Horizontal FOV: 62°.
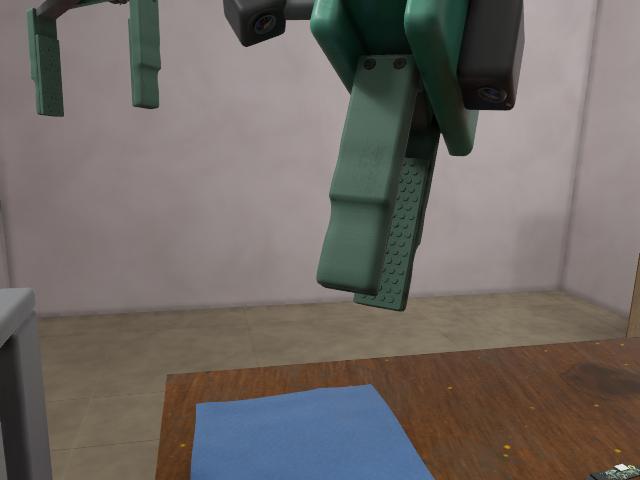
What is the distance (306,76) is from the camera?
2.610 metres

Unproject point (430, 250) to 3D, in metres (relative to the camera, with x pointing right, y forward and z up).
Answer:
(0.623, 2.974, -0.059)

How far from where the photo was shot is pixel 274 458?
330 mm

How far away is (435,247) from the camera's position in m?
2.977

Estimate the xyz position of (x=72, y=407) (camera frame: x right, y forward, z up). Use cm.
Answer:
(-84.0, 179.0, -56.8)

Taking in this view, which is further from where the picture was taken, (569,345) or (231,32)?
(231,32)

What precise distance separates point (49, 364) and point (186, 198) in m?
0.962

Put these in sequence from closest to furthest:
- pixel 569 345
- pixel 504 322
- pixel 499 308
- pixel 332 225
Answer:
pixel 332 225
pixel 569 345
pixel 504 322
pixel 499 308

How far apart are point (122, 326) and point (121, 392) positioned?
25.61 inches

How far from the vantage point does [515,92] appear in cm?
22.1

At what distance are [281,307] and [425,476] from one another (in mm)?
2508

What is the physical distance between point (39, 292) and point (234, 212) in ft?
3.314

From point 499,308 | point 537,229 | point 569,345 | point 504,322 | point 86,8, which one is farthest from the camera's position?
point 537,229

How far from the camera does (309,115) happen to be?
8.711 ft

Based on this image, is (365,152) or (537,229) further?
(537,229)

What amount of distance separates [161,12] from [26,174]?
0.966 meters

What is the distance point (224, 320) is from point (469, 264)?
1.432 metres

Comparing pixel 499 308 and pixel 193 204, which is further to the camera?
pixel 499 308

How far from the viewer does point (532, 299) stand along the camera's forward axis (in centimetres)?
303.6

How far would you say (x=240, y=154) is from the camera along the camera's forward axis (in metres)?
2.621

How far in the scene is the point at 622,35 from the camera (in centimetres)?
273.3

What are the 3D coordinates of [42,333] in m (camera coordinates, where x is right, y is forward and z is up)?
(-1.257, 2.388, -0.423)

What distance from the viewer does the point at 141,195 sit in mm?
2557
